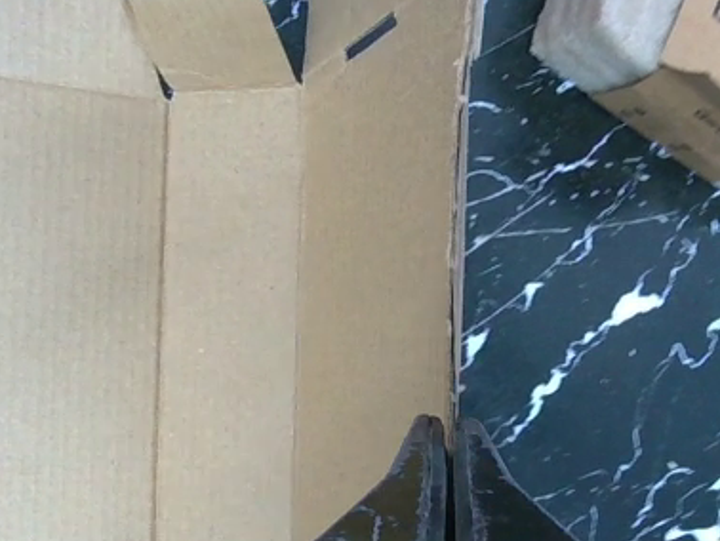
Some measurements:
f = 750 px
depth reading for the point at [256, 345] (m): 0.265
the point at [522, 303] vs the point at [94, 50] depth delta (m): 0.046
lens-to-point at [623, 334] distance (m): 0.322
the point at [294, 256] z-depth (m): 0.270
the point at [545, 414]/the point at [696, 84] closer to camera: point at [696, 84]
Euclidean distance the point at [623, 334] to the point at [294, 256] (m): 0.153
the point at [256, 345] → the point at [545, 414] length (m): 0.127
